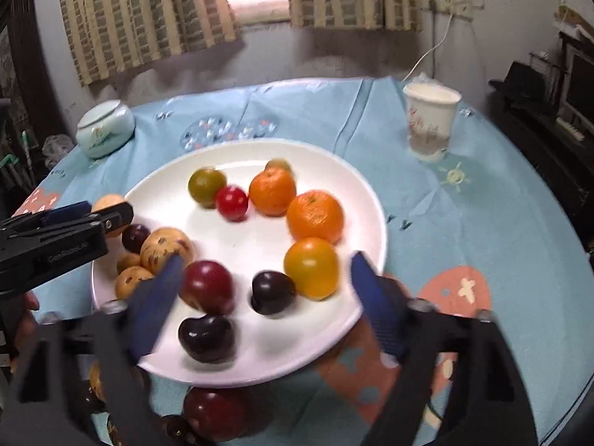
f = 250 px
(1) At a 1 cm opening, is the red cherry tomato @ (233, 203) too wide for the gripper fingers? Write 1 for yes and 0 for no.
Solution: 1
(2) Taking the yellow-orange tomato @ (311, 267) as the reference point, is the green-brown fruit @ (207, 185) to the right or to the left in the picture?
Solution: left
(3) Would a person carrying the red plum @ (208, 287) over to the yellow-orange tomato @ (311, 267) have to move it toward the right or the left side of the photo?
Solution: right
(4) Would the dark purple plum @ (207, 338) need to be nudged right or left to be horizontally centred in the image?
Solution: right
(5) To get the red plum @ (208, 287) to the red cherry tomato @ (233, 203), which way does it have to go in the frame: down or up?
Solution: up
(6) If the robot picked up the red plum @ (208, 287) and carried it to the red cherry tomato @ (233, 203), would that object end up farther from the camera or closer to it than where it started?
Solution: farther
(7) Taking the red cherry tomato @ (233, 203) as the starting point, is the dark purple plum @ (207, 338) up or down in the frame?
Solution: down
